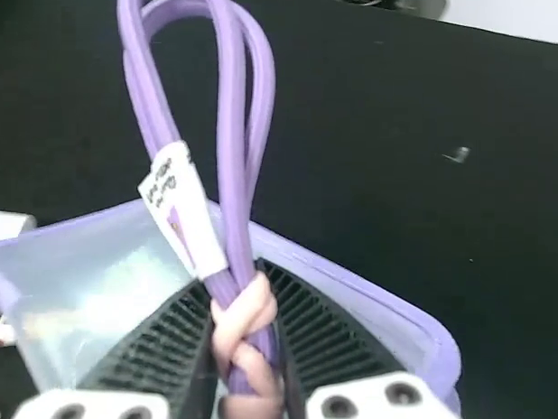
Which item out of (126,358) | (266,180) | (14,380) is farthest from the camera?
(266,180)

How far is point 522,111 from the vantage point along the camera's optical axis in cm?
35.2

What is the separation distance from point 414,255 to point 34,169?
10.40 inches

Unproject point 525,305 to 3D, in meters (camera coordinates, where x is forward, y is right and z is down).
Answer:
(0.273, 0.162, 0.063)

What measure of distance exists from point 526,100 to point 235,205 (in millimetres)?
353

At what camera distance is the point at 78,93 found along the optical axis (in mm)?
307

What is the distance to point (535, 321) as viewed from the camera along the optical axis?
269 mm

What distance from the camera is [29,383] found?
0.717 feet

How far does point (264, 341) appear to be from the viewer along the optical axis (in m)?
0.105

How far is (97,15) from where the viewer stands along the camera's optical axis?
13.57 inches

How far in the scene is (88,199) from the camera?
0.271m

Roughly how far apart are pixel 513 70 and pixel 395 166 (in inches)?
6.55

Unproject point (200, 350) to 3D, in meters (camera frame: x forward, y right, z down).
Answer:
(0.093, -0.018, 0.032)

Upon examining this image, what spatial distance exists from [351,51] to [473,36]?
0.125 meters

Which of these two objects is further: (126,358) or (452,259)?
(452,259)

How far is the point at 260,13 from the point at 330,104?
11.5cm

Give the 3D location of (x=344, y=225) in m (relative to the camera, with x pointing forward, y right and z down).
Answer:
(0.284, 0.045, 0.011)

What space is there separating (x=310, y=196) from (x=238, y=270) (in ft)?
0.623

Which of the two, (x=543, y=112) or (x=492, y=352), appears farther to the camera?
(x=543, y=112)

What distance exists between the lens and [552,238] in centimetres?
29.9

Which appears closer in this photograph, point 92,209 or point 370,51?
point 92,209

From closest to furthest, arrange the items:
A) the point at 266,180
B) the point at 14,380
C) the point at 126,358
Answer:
1. the point at 126,358
2. the point at 14,380
3. the point at 266,180

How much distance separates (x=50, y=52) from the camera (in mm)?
321
